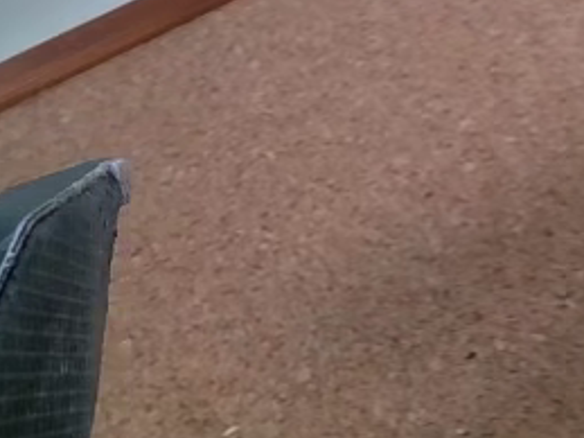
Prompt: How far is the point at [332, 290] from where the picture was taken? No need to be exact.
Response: Its depth is about 21cm.

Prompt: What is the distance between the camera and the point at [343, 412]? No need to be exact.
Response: The camera is 19cm from the point at [343, 412].

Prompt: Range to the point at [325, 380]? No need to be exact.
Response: Maybe 20cm.

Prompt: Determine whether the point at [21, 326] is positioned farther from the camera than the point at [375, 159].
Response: no

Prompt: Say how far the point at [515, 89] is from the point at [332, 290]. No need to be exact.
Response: Looks like 7cm.

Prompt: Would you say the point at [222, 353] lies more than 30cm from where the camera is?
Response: no

